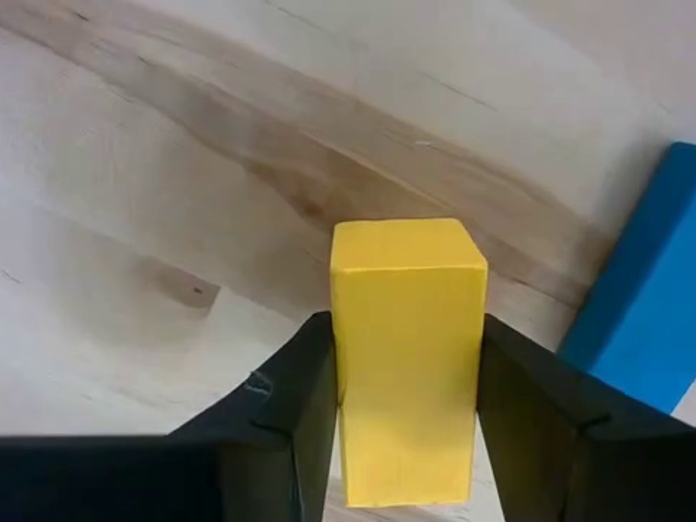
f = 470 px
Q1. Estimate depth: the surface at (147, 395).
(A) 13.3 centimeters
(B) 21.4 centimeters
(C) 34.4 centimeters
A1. A

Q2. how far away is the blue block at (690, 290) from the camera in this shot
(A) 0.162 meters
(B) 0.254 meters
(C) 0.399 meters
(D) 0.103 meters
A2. D

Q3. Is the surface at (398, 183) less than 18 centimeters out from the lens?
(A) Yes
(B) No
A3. A

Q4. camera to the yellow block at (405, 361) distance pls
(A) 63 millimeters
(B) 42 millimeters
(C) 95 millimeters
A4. C

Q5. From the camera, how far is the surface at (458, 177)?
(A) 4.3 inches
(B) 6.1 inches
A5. A

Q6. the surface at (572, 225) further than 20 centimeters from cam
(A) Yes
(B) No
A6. B

